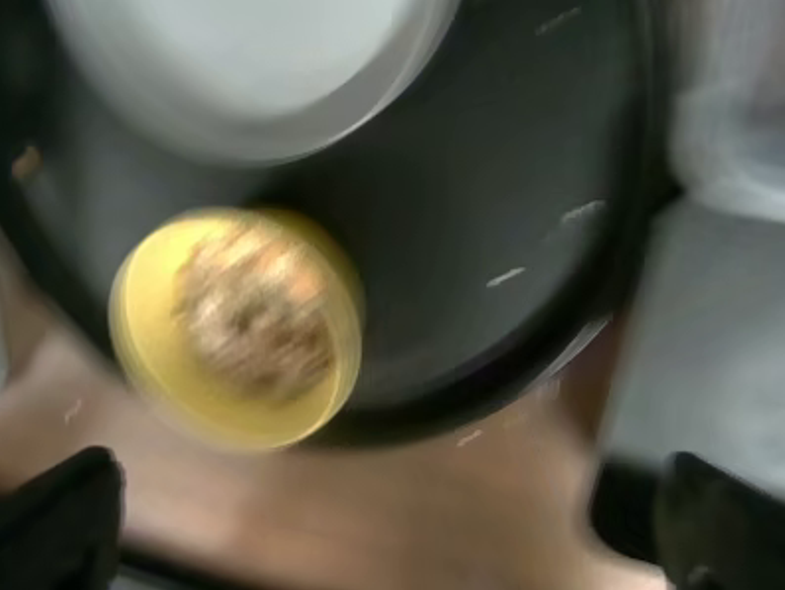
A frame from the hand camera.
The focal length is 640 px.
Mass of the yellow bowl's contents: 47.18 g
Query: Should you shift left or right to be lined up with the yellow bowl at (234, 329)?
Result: Left
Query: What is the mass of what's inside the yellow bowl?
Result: 47.18 g
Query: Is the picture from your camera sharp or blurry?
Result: Blurry, as if from motion
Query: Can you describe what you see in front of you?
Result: A yellow bowl holding a brownish, shredded-looking material sits beside a white round container on a dark round surface, with dark gripper tips at the lower corners.
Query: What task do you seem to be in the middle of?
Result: I seem to be handling or moving small containers on or around a round black tray, though the exact goal isn't clear.
